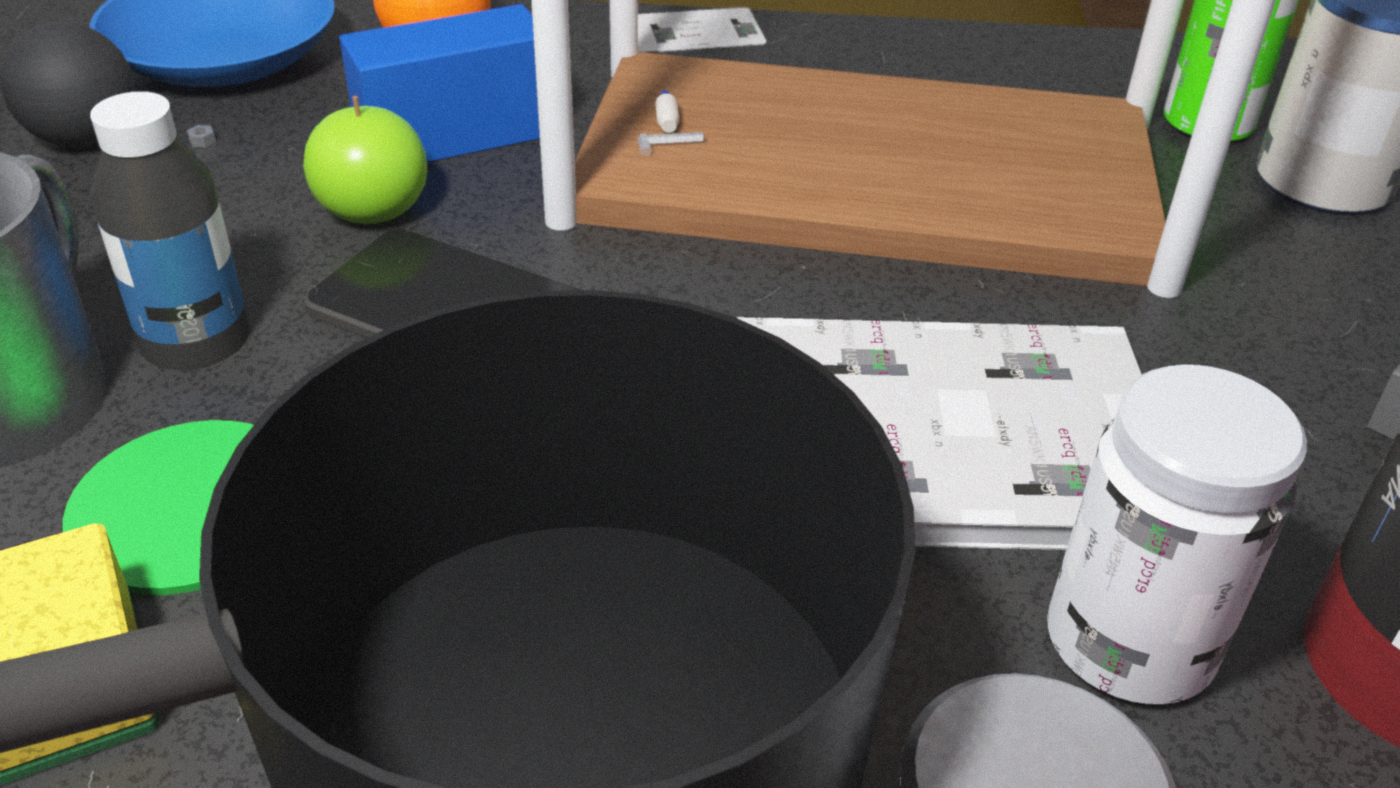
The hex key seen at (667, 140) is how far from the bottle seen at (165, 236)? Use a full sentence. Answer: The segment joining the bottle seen at (165, 236) and the hex key seen at (667, 140) has a length of 276 millimetres.
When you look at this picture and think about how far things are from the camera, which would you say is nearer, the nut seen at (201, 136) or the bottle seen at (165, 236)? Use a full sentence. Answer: Of the nut seen at (201, 136) and the bottle seen at (165, 236), nearest the camera position is the bottle.
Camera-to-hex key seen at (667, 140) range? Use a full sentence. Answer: Looking through the camera, the hex key seen at (667, 140) is about 718 millimetres away.
